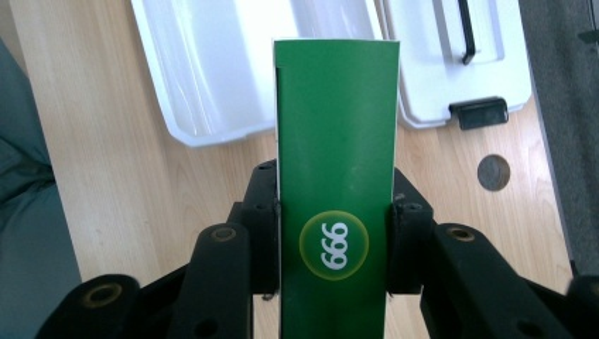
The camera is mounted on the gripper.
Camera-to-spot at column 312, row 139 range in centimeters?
7.7
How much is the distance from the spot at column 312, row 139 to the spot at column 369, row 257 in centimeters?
3.5
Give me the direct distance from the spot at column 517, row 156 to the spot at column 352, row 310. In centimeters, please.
42.9
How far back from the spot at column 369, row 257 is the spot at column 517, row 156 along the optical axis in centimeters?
32.5
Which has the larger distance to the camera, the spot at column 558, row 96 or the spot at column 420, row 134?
spot at column 558, row 96
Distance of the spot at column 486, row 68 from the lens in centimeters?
37.0
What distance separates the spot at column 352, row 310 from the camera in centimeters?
8.5
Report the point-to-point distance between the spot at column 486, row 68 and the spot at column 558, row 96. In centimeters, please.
109.3
